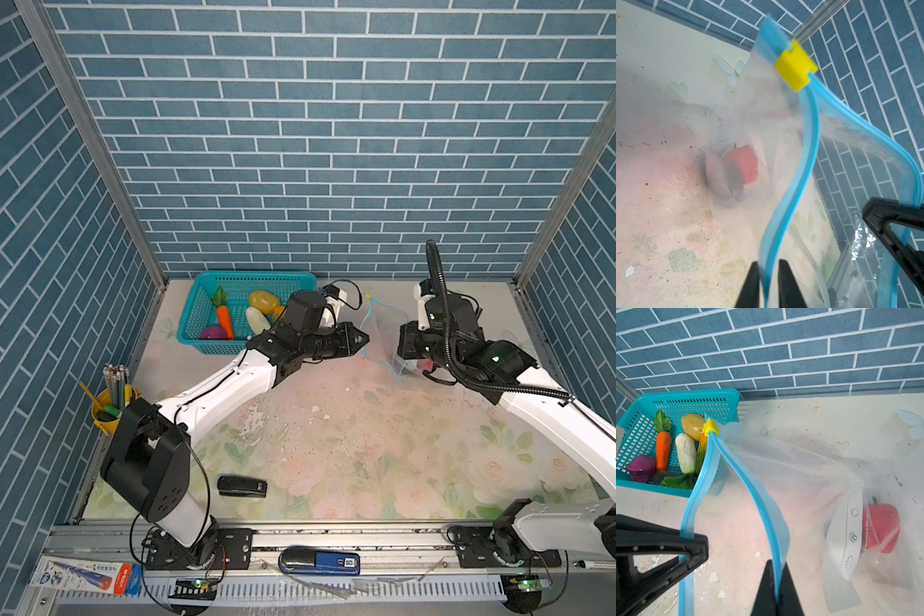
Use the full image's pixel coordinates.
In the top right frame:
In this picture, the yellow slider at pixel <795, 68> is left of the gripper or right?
right
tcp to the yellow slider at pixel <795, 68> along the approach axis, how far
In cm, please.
1.3
